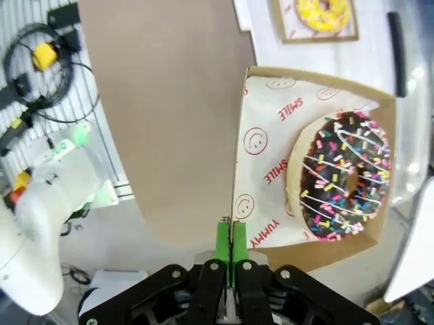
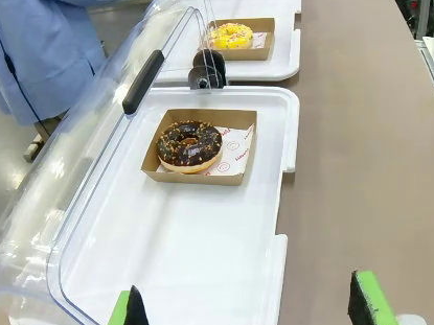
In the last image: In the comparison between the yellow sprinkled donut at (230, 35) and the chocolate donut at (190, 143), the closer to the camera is the chocolate donut.
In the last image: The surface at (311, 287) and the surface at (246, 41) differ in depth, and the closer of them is the surface at (311, 287).
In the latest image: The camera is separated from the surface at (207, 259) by 42.7 centimeters.
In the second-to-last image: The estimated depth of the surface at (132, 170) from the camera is 44.4 centimeters.
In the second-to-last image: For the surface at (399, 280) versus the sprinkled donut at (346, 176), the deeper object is the surface at (399, 280).
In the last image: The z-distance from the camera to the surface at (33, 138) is 211.4 centimeters.
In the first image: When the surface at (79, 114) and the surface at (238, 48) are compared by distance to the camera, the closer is the surface at (238, 48).
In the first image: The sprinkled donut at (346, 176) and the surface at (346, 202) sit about 2.0 centimeters from each other.
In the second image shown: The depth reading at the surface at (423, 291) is 36.1 centimeters.
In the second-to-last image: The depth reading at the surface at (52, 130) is 53.7 centimeters.
